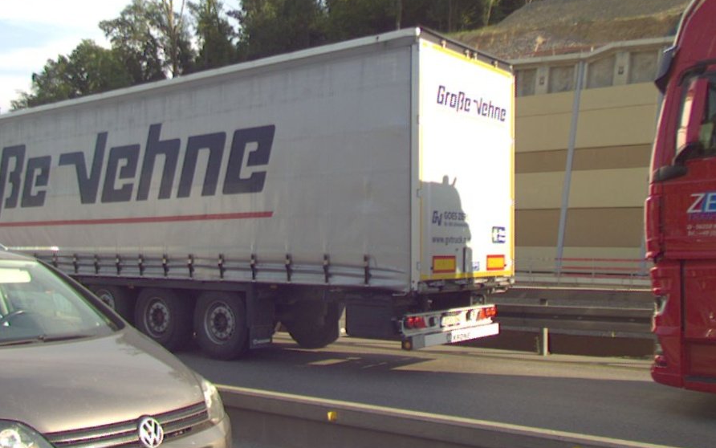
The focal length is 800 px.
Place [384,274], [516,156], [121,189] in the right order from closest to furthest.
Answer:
1. [384,274]
2. [516,156]
3. [121,189]

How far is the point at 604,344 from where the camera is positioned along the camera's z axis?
12270mm

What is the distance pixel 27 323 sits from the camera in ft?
16.6

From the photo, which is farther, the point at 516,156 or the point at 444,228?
the point at 516,156

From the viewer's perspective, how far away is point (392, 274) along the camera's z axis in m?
9.34

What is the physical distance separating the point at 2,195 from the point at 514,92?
29.7 feet

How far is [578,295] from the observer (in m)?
11.6

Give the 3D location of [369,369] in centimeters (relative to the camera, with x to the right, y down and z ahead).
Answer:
(13, 178, 1013)

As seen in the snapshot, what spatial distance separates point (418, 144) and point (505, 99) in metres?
2.22

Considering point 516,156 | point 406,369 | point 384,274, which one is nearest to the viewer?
point 384,274

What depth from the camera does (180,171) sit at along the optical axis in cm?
1136

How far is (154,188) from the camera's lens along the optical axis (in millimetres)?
11604

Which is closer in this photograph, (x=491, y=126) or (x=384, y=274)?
(x=384, y=274)

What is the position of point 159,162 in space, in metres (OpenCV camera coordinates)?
(-2.94, -0.89, 11.61)

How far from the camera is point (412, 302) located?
9725 mm

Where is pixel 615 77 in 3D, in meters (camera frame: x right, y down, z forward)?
(15.95, -8.92, 53.55)

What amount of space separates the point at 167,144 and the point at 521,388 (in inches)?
233

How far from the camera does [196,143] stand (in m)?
11.2

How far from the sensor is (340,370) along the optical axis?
10.2 metres

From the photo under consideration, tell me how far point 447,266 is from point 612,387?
7.07 ft

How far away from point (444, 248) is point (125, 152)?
5.37m

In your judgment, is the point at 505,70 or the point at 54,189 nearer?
the point at 505,70

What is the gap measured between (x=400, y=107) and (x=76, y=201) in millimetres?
6173
